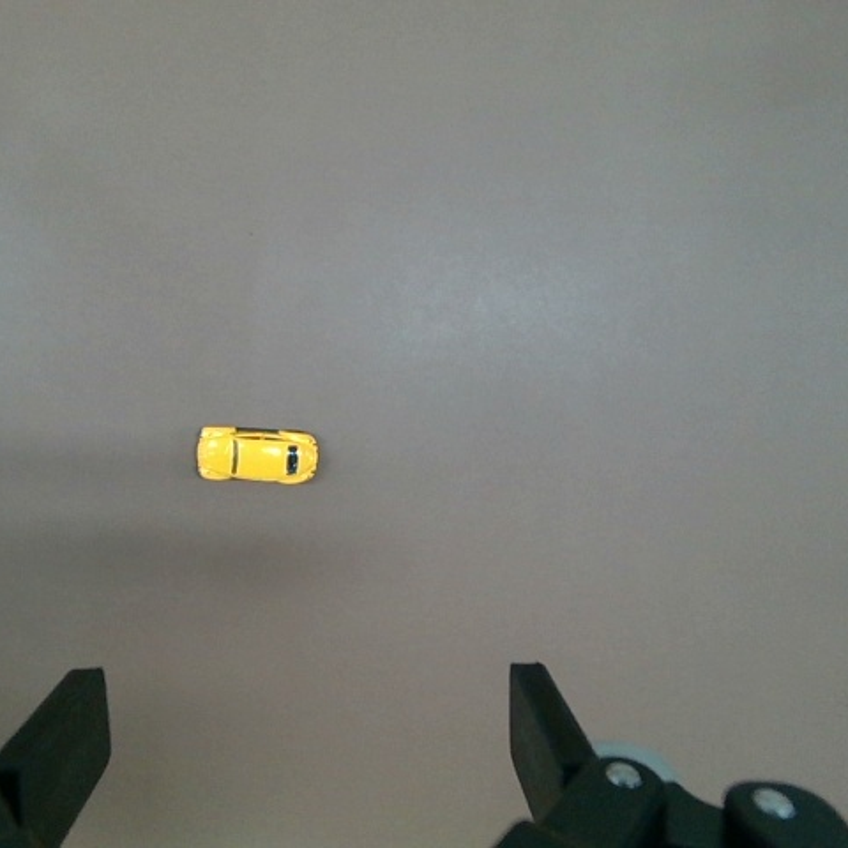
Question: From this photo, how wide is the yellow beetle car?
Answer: 4.3 centimetres

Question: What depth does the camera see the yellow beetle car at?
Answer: 58.5 centimetres

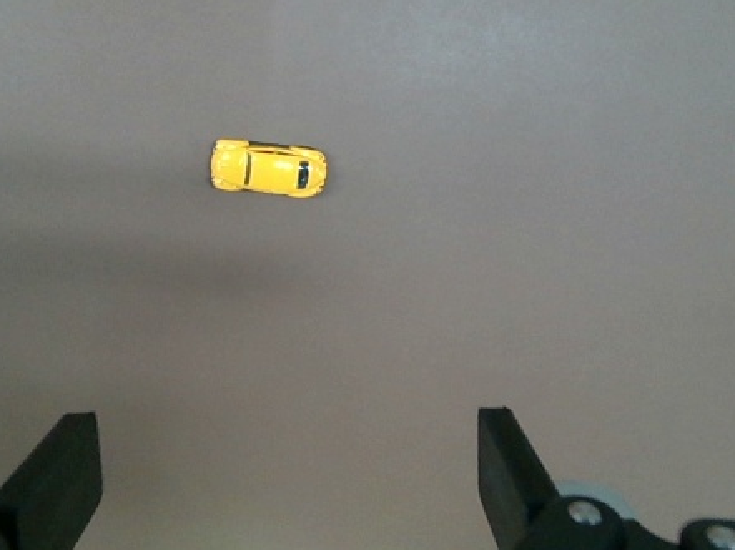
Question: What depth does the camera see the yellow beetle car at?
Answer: 57.4 centimetres

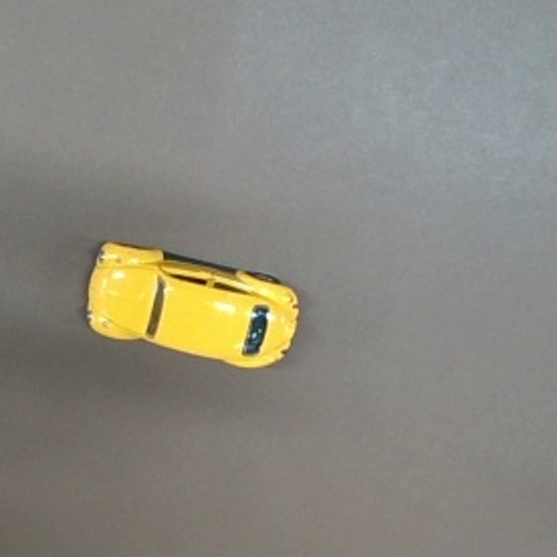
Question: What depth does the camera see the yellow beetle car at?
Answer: 36.8 centimetres

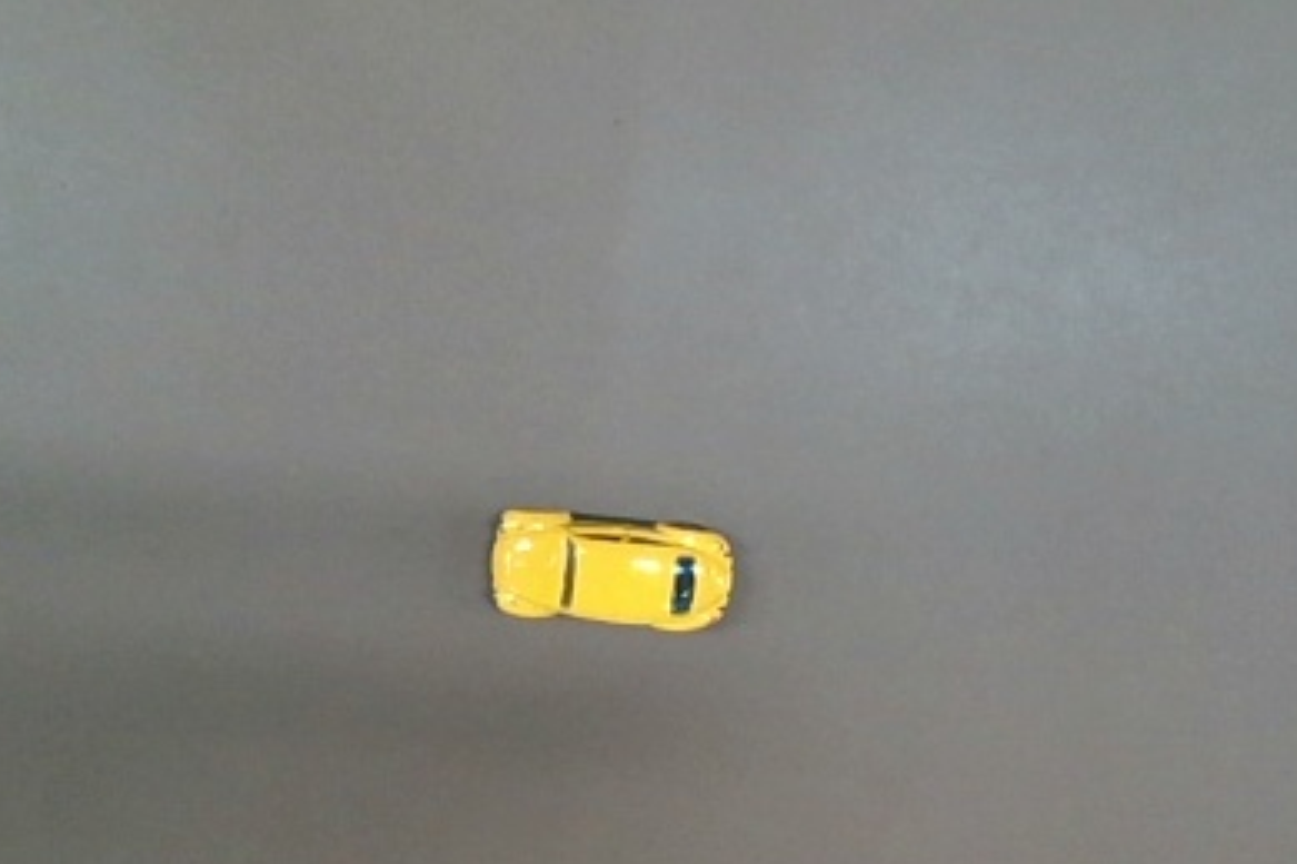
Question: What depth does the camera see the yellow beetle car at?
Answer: 54.9 centimetres

